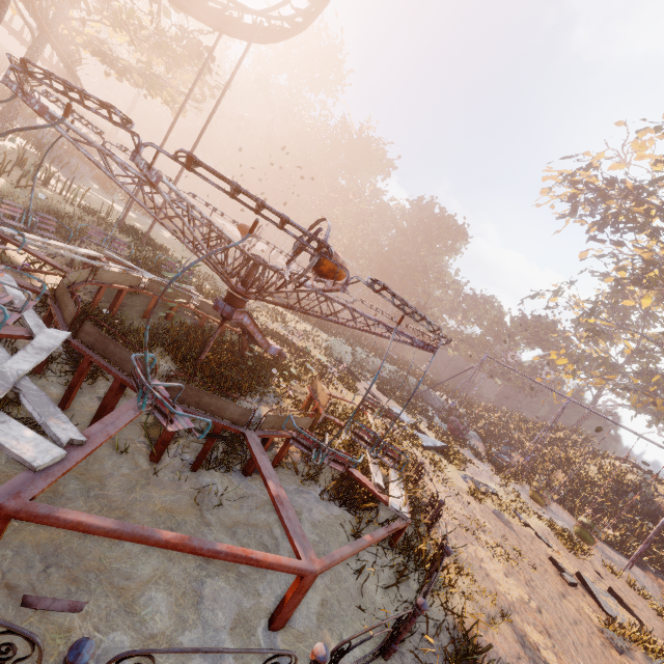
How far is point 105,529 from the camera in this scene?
306cm

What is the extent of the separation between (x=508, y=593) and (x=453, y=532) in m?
1.57

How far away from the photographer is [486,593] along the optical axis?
6863 mm

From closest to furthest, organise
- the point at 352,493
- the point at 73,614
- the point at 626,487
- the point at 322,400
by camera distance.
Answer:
the point at 73,614 → the point at 352,493 → the point at 322,400 → the point at 626,487

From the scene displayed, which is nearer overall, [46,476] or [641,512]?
[46,476]

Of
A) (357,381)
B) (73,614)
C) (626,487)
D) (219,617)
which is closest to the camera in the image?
(73,614)

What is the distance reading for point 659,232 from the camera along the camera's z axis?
23.1m

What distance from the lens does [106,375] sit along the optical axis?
7.20 metres

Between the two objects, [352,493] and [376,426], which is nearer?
[352,493]

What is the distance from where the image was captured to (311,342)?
69.5 ft

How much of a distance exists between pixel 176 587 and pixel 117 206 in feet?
94.3

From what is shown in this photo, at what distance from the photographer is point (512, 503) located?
15.6 meters

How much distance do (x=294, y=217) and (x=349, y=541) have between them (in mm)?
64340

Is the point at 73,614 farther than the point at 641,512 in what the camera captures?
No

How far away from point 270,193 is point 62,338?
57761 mm

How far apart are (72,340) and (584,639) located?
42.3ft

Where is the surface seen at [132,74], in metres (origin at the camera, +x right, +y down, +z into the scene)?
(-14.06, -18.15, 23.38)

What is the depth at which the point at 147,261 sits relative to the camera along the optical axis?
14.8 metres

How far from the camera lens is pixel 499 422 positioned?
1313 inches

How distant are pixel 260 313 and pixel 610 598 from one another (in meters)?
19.7

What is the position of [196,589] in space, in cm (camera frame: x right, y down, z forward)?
(-161, 307, 396)

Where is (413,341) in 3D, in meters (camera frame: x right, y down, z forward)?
(1.47, 0.18, 5.97)

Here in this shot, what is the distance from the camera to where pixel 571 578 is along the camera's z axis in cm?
1078
